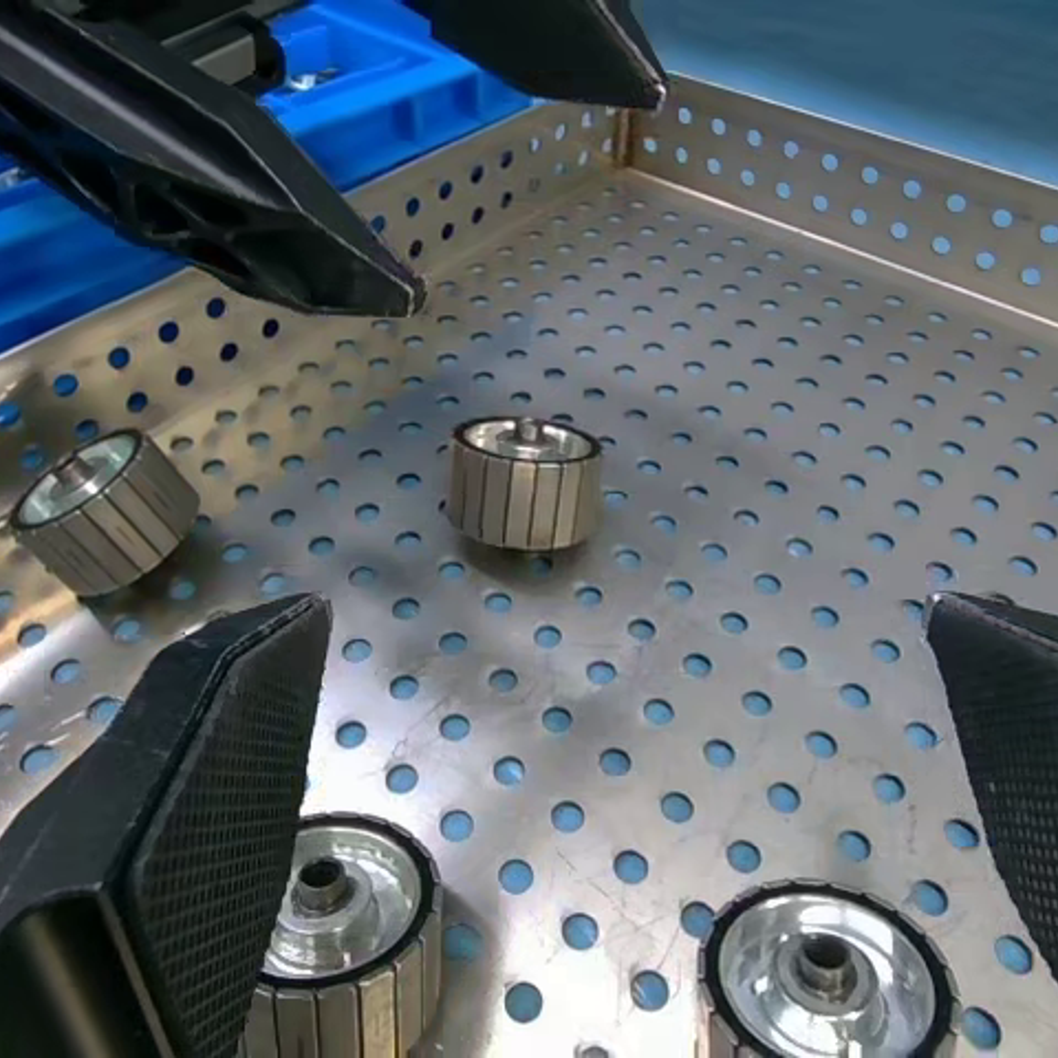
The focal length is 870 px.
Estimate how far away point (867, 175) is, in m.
0.30
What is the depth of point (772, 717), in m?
0.18
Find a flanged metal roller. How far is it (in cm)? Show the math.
Location: (814, 970)
Edges: (699, 969), (948, 969)
Size in pixels = 948 − 699 = 249 px
Actual size ≈ 3.5 cm
Distance from the camera = focal length × actual size / size in pixels = 870 × 3.5 / 249 = 12.2 cm
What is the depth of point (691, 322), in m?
0.28
